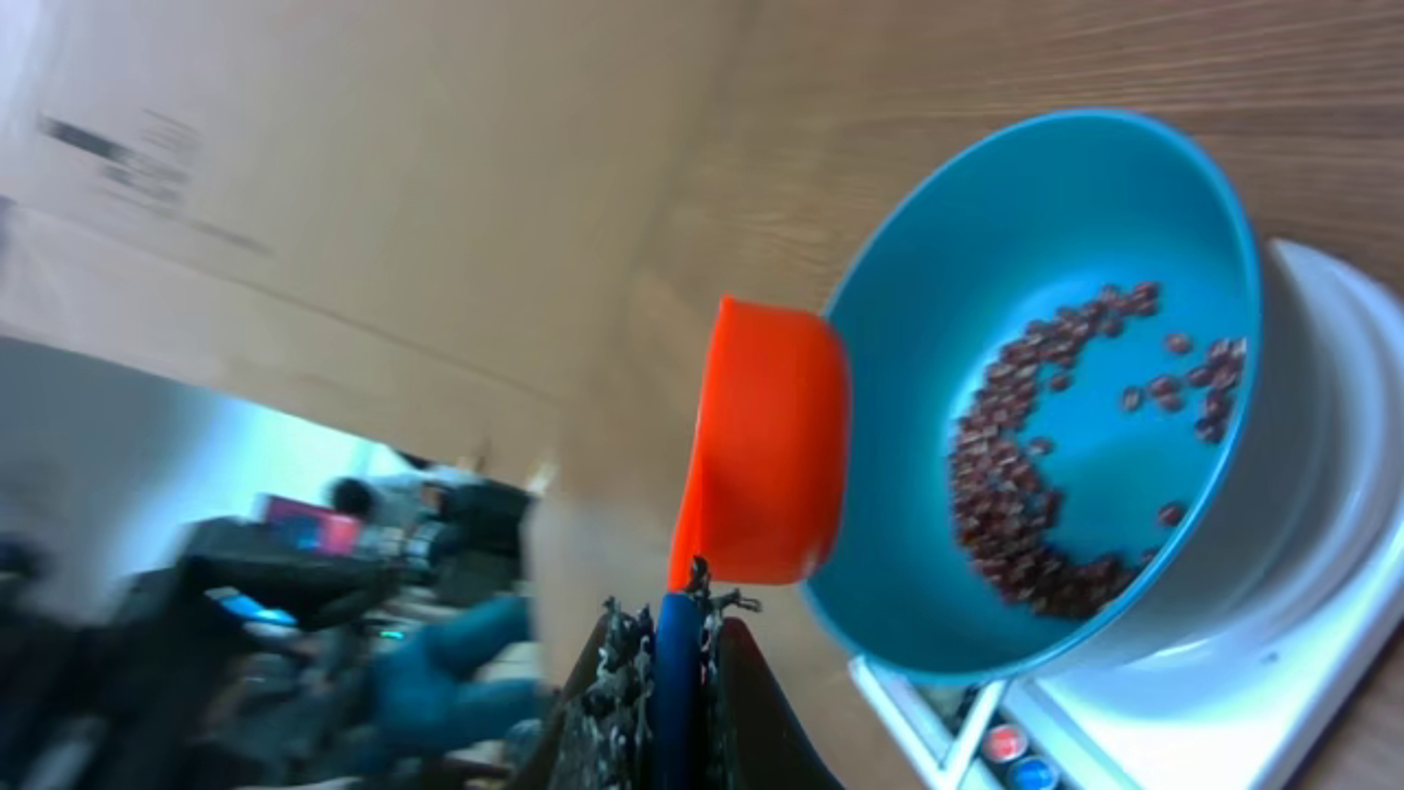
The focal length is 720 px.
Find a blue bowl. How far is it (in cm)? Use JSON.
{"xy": [1084, 205], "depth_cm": 23.0}
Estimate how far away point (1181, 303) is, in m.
0.219
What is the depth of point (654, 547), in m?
0.613
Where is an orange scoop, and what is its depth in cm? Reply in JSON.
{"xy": [762, 497], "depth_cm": 12.7}
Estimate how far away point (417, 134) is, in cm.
83.9
